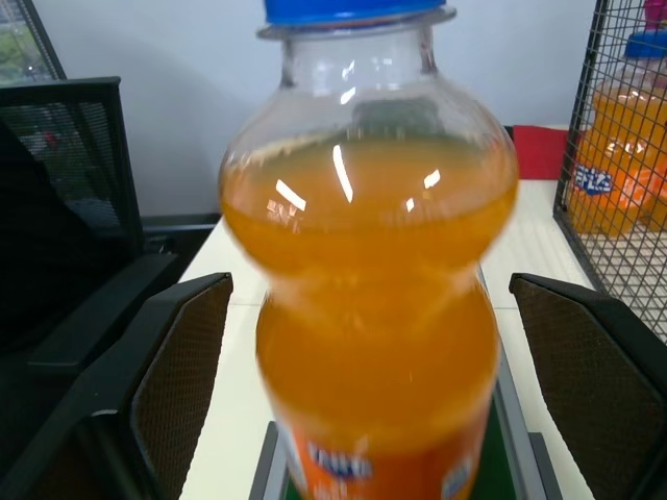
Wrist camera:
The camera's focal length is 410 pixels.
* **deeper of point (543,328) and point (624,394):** Point (543,328)
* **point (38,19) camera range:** 87.0 cm
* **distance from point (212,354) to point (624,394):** 7.4 cm
